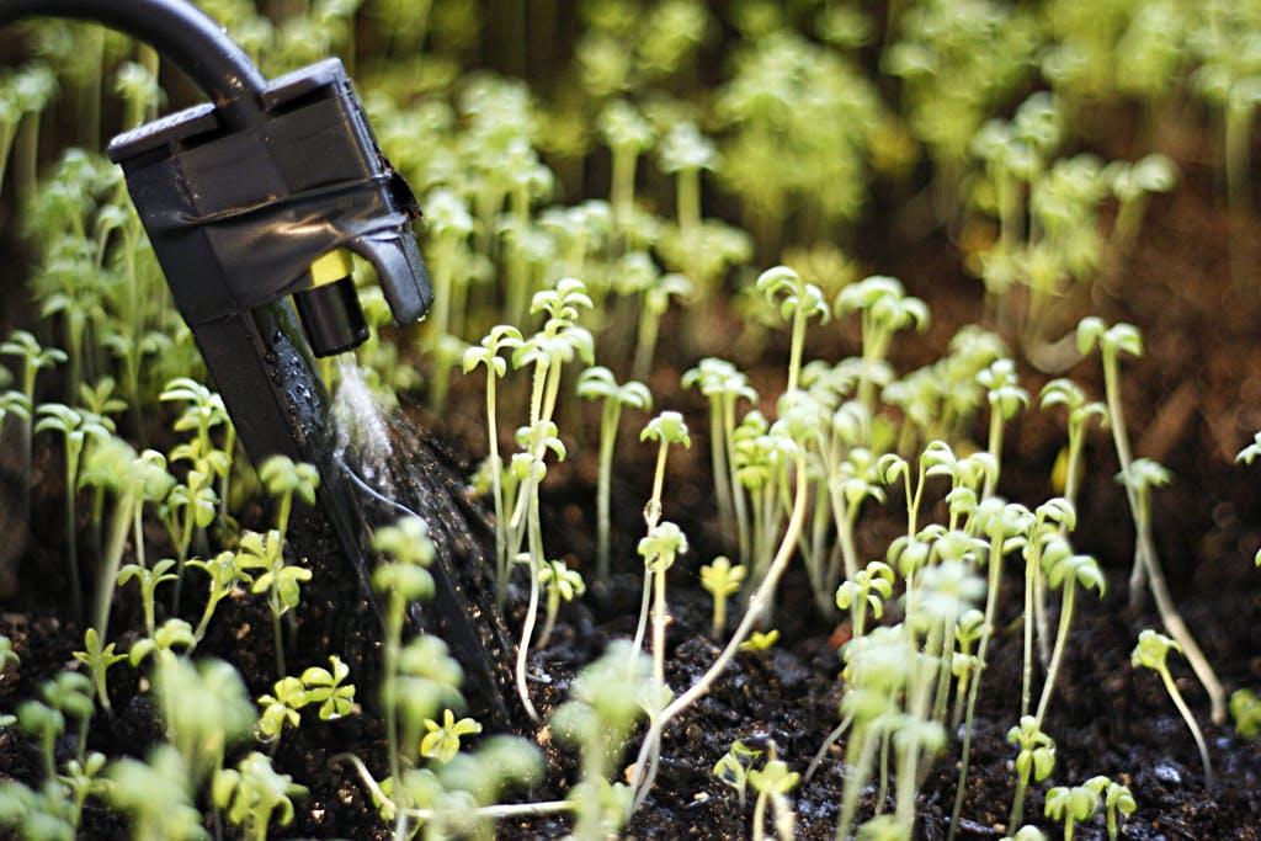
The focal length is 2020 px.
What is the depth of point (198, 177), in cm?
17.4
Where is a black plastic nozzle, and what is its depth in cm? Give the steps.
Location: (276, 206)
Opposite edges: (110, 150), (423, 261)
Size in the image = sqrt((423 - 110)^2 + (261 - 150)^2) = 332 px
Real size: about 2.9 cm
Distance from the camera = focal length * real size / size in the image = 2020 * 2.9 / 332 = 17.6 cm
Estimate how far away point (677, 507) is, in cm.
24.3
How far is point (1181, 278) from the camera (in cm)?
28.8
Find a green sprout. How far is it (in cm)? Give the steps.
Location: (1142, 502)
Opposite edges: (1092, 317), (1213, 722)
Size in the image = sqrt((1213 - 1092)^2 + (722 - 317)^2) = 423 px
Real size: about 4.7 cm
Distance from the camera = focal length * real size / size in the image = 2020 * 4.7 / 423 = 22.4 cm
